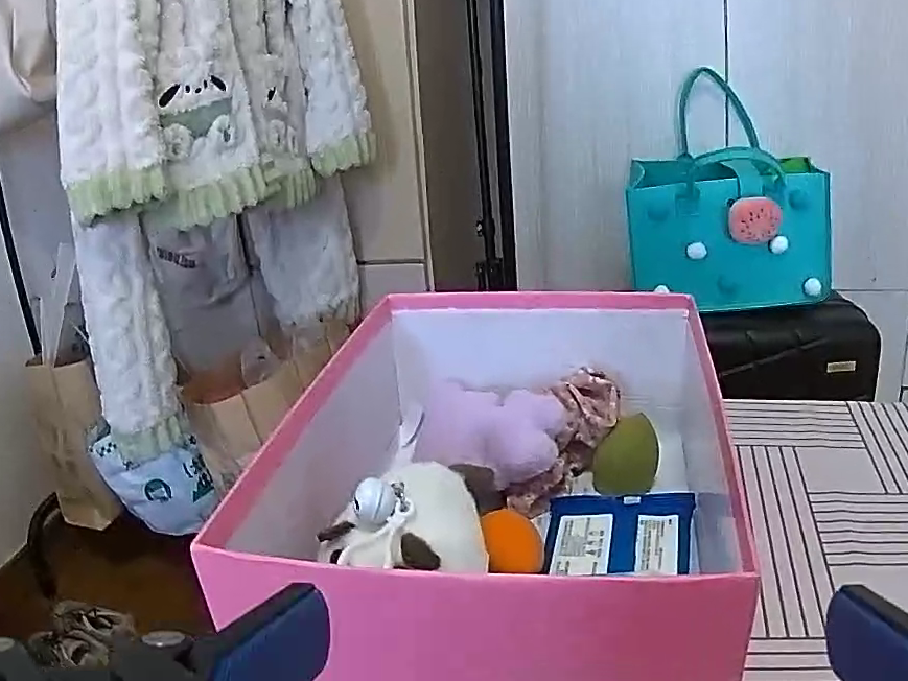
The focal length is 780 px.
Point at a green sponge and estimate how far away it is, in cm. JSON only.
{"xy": [626, 461], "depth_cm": 45.0}
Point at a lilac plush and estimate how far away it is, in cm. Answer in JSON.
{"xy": [504, 432], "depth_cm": 42.2}
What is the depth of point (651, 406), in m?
0.502
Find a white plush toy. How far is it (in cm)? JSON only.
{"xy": [411, 517], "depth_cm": 30.4}
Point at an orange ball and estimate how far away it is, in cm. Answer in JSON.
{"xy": [510, 537], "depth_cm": 37.1}
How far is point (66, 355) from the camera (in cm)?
119.1
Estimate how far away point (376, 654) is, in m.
0.255
